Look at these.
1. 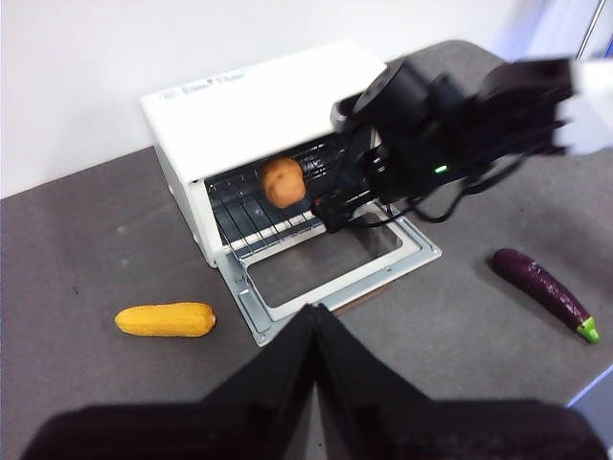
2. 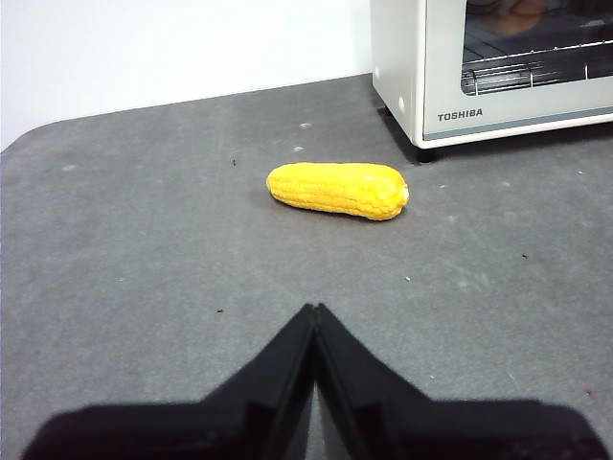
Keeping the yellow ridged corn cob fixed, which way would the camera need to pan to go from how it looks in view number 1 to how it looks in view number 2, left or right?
Left
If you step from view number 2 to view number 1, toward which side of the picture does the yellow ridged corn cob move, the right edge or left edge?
Left edge
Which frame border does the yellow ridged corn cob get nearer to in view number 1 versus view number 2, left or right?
Left
